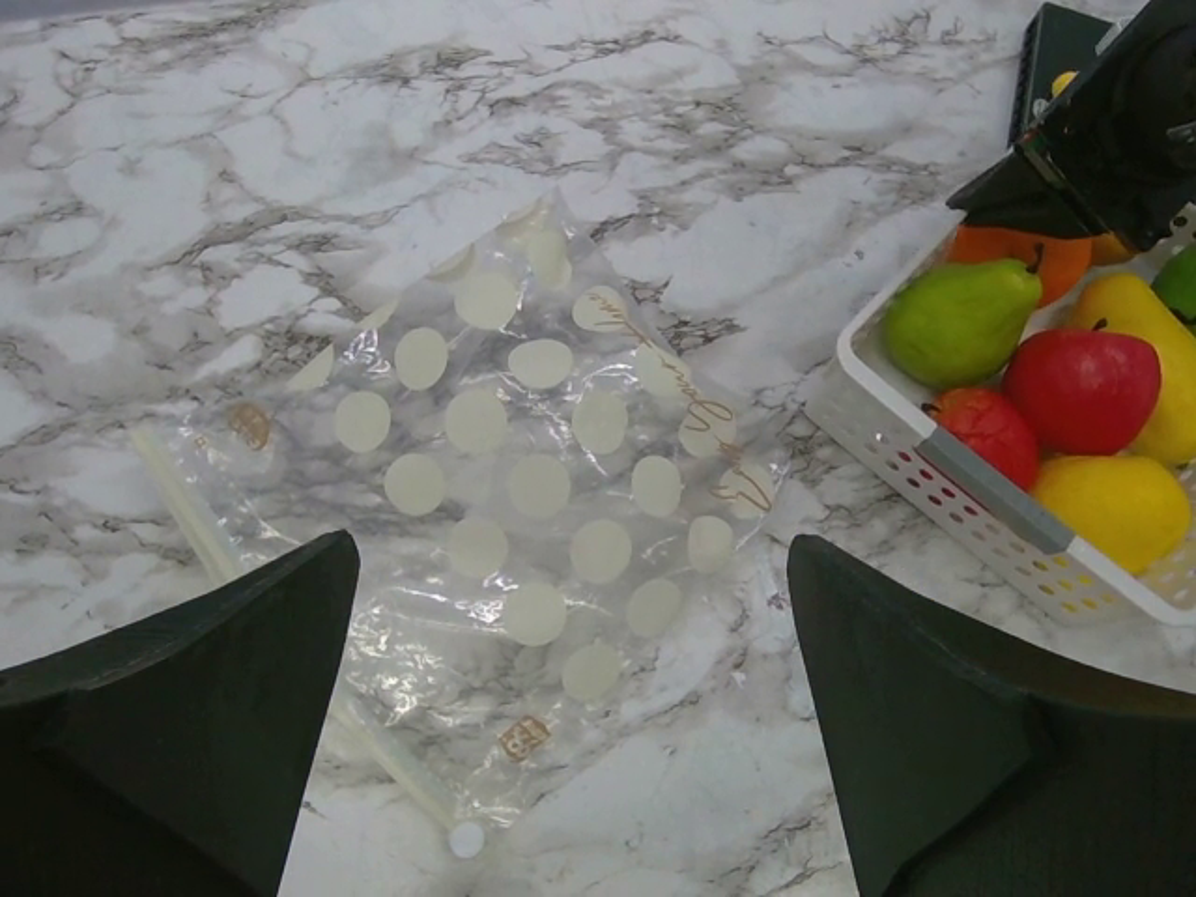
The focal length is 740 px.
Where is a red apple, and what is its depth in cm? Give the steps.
Pixel: (1086, 387)
Endpoints: (1082, 329), (1082, 453)
Span in pixels = 453 - 329 = 124 px
Real span ≈ 6.4 cm
Distance from the camera = focal length · real span / span in pixels = 740 · 6.4 / 124 = 38.2 cm
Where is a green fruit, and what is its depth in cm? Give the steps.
Pixel: (953, 327)
Endpoints: (924, 384), (984, 263)
Span in pixels = √((984 - 924)² + (384 - 263)²) = 135 px
Real span ≈ 7.2 cm
Distance from the camera = focal length · real span / span in pixels = 740 · 7.2 / 135 = 39.5 cm
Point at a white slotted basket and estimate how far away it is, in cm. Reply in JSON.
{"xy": [866, 402], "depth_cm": 36.4}
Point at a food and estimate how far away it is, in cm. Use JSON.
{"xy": [1127, 505], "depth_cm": 35.6}
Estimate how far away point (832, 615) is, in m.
0.123
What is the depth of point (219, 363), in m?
0.420
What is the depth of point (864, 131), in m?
0.531
